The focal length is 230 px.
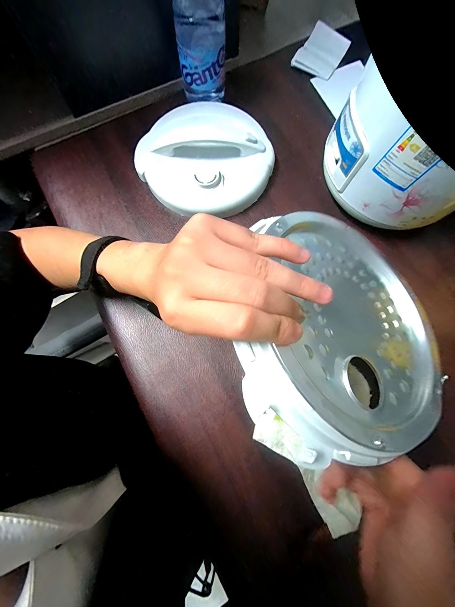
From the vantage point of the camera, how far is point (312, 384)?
0.135m

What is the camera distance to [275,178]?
0.383 meters

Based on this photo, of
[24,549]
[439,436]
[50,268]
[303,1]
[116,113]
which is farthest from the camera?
[303,1]

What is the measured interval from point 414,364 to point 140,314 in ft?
1.017

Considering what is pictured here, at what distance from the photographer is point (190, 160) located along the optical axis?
0.349 m

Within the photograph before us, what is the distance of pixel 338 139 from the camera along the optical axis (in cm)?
30.3

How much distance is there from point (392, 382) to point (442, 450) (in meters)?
0.321

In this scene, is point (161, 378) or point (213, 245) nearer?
point (213, 245)

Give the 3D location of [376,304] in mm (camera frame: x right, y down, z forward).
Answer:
(130, 0, 201)

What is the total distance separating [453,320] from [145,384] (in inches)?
17.91

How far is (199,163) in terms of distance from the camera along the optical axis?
350 millimetres

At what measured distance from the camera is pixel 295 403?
0.132 m

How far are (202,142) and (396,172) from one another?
25.8 cm

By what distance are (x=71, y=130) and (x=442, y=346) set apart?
27.47 inches

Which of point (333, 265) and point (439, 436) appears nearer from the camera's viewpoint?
point (333, 265)

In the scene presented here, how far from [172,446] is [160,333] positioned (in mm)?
144

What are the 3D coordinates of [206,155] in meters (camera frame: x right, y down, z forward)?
(-0.032, -0.230, 0.356)

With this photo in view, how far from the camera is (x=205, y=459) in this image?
0.288 metres

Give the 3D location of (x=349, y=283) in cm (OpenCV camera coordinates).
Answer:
(10.4, -1.7, 19.6)

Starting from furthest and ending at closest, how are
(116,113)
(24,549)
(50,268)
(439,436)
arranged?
(116,113) → (439,436) → (50,268) → (24,549)

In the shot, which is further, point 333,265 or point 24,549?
point 333,265

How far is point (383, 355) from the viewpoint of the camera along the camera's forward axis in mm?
181

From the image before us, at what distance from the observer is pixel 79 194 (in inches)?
14.23
